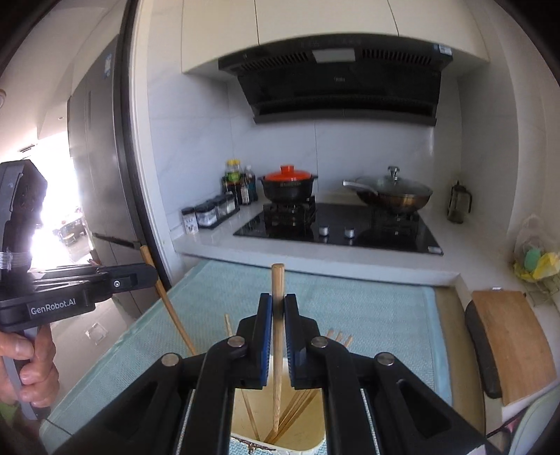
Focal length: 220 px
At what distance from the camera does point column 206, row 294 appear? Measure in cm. 58.6 cm
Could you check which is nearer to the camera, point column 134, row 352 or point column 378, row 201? Point column 134, row 352
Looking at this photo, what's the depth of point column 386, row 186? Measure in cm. 63.9 cm
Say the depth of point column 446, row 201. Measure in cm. 82.5 cm
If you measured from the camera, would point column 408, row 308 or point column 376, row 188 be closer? Point column 408, row 308
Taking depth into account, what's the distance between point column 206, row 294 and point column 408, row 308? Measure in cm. 55.3 cm
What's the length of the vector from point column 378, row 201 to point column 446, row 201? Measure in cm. 55.7 cm
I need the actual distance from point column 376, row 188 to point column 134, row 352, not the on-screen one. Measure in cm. 84.1 cm
